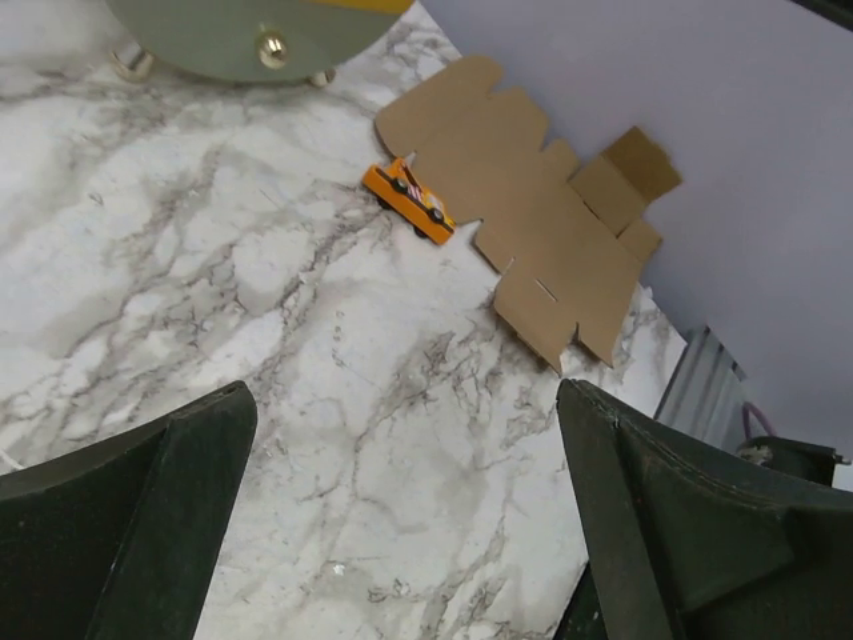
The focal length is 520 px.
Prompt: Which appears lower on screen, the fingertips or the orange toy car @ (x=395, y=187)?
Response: In the image, the fingertips appear lower than the orange toy car @ (x=395, y=187).

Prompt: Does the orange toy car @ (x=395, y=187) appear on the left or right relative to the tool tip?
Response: For the orange toy car @ (x=395, y=187), it's left.

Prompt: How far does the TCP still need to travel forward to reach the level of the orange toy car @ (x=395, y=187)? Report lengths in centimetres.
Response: Around 28 centimetres to go.

